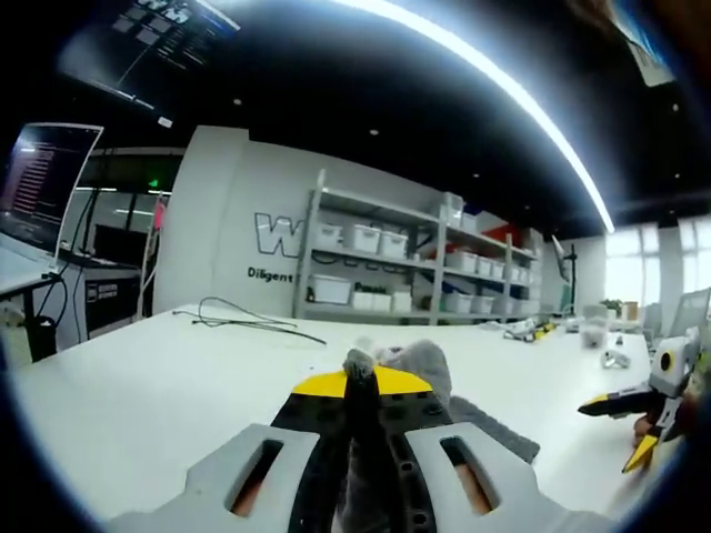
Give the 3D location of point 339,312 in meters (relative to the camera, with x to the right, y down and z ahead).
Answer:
(-0.216, 0.488, 2.421)

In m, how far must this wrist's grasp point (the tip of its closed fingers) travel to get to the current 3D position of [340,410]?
0.051

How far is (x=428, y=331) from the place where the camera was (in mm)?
1122

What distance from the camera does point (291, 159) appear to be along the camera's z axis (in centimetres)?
279.9

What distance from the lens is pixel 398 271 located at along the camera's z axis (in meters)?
3.114

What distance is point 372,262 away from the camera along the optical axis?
288.0cm

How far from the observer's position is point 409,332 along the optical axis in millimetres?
1061

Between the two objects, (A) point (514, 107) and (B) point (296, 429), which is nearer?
(B) point (296, 429)

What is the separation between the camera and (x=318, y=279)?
240.6 cm

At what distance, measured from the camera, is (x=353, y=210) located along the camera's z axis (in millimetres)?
2711

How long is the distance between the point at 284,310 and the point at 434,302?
1751 millimetres

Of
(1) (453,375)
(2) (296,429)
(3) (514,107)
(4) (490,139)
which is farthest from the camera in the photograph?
(4) (490,139)

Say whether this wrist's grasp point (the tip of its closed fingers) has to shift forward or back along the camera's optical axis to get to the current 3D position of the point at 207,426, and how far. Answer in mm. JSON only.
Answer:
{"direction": "forward", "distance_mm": 55}

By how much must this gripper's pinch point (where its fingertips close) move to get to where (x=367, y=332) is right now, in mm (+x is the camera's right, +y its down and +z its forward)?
(32, 229, 833)

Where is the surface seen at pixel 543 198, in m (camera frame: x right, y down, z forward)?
(3.466, -1.275, 3.304)

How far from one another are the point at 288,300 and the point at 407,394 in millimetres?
2701

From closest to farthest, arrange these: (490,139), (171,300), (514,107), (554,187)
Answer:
1. (514,107)
2. (171,300)
3. (490,139)
4. (554,187)

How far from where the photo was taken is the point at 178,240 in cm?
220.8

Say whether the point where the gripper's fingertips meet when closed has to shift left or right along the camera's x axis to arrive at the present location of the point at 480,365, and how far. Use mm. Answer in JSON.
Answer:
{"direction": "right", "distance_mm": 344}

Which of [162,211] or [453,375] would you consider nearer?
[453,375]

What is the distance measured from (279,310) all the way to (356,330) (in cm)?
187.8

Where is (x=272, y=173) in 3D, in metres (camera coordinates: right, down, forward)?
(-1.111, -1.171, 2.691)

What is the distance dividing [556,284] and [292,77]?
5916mm

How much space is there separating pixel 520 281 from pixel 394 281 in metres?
2.387

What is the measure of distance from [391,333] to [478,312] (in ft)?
8.860

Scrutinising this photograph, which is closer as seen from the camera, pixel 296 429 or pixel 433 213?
pixel 296 429

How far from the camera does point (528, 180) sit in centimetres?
301.0
